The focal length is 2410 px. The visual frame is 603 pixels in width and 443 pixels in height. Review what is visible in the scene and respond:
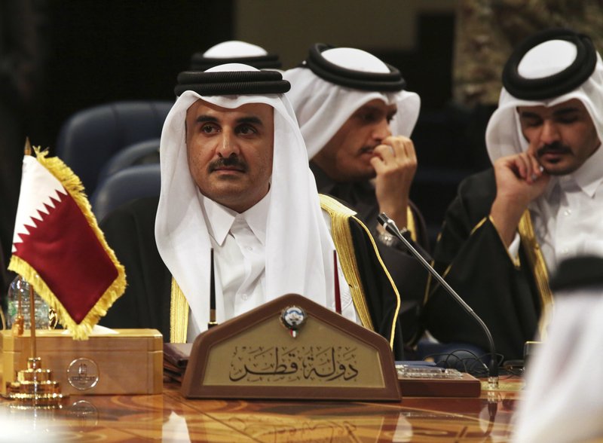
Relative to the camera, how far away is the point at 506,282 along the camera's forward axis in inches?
322

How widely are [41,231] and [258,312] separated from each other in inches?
18.9

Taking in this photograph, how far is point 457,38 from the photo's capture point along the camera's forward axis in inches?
554

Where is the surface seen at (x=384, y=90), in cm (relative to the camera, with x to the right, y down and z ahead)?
(32, -50, 914)

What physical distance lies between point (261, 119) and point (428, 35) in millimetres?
8463

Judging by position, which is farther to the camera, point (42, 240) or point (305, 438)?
point (42, 240)

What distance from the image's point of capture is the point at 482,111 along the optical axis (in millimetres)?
12609

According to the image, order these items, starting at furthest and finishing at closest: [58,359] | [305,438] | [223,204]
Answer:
[223,204], [58,359], [305,438]

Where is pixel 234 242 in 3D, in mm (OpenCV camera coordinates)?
(-183, 56, 6535)

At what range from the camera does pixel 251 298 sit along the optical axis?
6.39 metres

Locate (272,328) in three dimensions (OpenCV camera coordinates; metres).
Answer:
(-0.06, 0.21, 4.76)

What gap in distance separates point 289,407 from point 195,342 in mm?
247

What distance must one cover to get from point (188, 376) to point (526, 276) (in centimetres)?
364

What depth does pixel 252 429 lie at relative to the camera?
4.23 metres

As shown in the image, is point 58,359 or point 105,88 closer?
point 58,359

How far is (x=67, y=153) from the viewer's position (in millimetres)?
11453

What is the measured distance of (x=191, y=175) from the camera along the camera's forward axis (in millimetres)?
6570

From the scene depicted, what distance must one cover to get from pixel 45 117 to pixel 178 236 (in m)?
8.52

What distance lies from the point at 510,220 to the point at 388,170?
2.03ft

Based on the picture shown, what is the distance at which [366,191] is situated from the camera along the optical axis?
362 inches

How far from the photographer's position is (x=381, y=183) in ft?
28.8

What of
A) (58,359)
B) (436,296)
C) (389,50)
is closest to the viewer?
(58,359)
